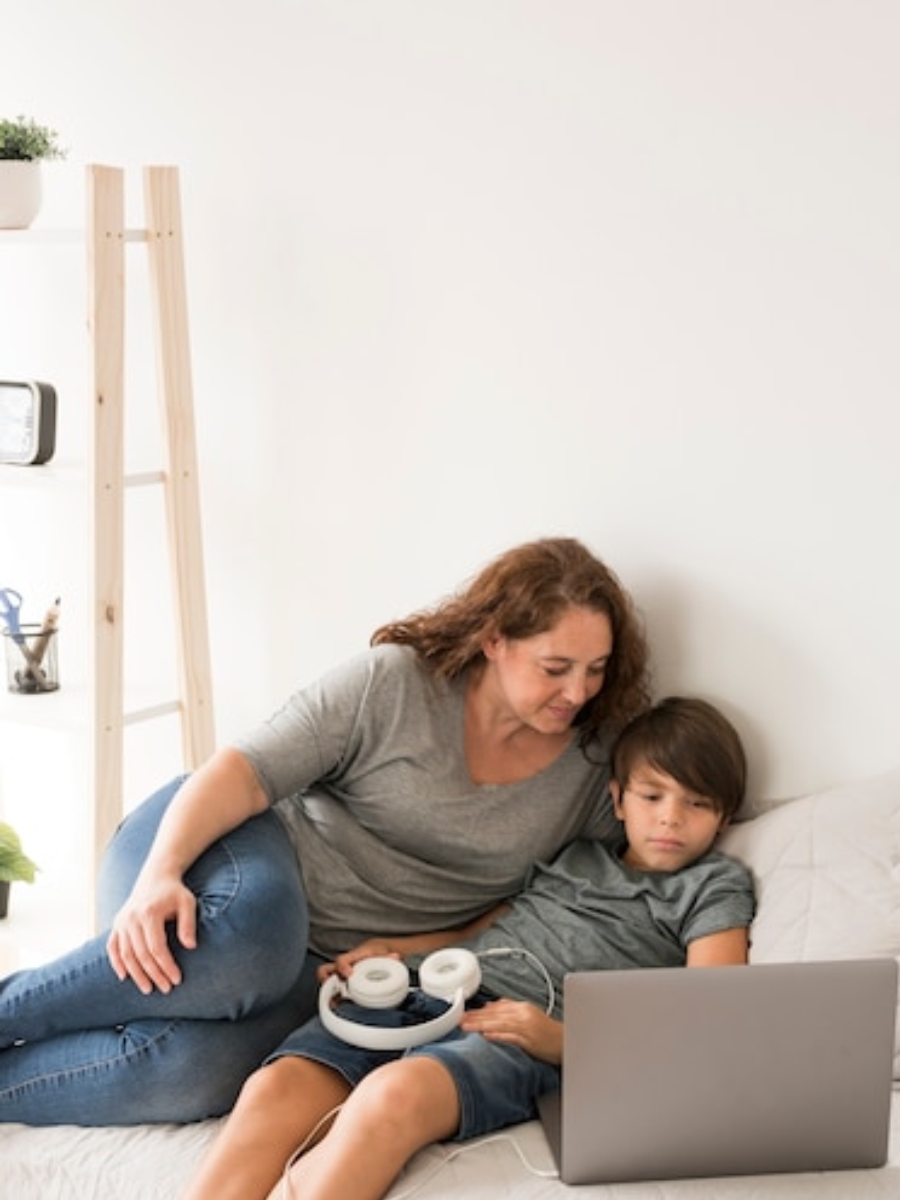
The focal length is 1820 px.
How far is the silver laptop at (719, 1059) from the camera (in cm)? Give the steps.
Opposite edges: (543, 1104), (892, 1086)
Actual size across the line of sight ≈ 32.6 cm
Apparent size = √((892 − 543)² + (1104 − 1086)²) = 349 px
Depth = focal length × actual size ÷ apparent size = 1820 × 32.6 ÷ 349 = 170.0 cm
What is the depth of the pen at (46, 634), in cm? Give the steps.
Opposite edges: (60, 600), (29, 667)
Actual size across the line of sight ≈ 12.0 cm
Apparent size = √((60 − 29)² + (667 − 600)²) = 74 px
Depth = focal length × actual size ÷ apparent size = 1820 × 12.0 ÷ 74 = 295.1 cm
